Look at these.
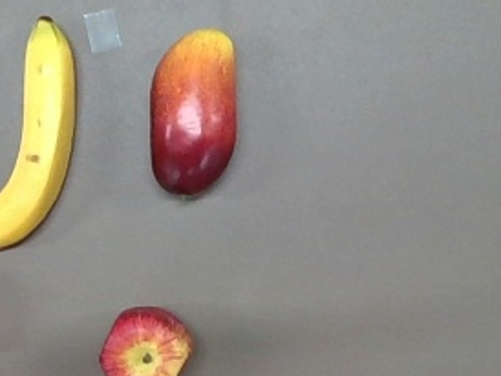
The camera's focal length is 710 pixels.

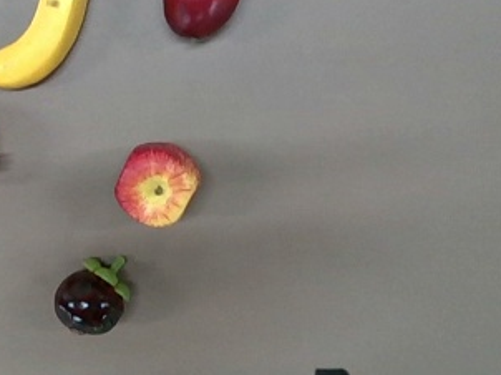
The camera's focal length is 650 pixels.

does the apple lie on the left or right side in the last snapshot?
Left.

